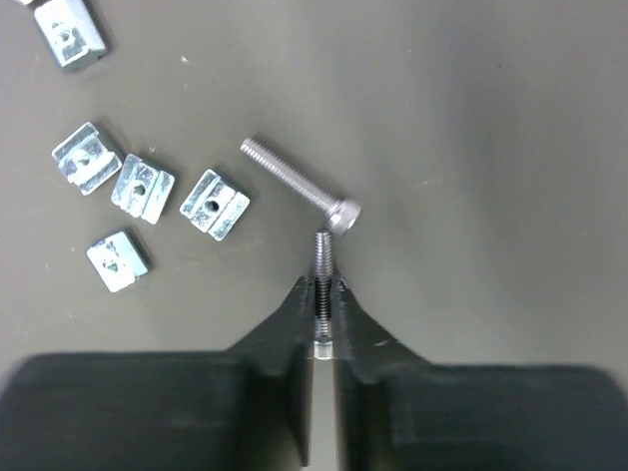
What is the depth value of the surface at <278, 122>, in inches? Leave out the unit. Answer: 5.5
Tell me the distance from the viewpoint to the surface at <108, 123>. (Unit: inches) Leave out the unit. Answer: 5.7
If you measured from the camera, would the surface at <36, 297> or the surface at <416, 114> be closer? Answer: surface at <416, 114>
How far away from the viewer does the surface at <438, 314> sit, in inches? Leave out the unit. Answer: 5.9
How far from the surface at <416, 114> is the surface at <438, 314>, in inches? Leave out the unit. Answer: 3.0
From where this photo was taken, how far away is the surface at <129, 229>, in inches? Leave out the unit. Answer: 6.0
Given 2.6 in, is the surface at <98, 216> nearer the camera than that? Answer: no
